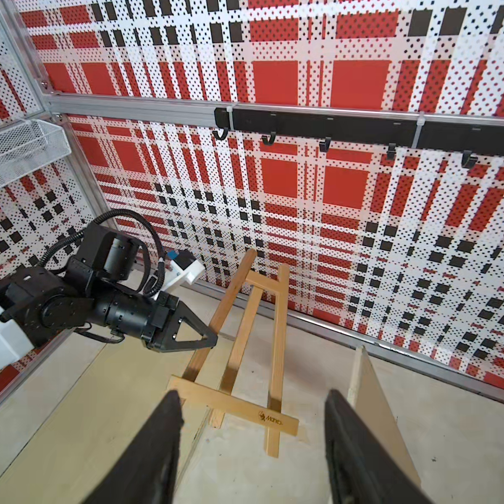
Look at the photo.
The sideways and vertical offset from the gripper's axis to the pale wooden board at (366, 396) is 11 cm right and 15 cm down.
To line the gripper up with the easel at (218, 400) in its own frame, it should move 4 cm left and 21 cm down.
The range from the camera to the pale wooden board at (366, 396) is 27 cm.
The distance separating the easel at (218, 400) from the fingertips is 26 cm.
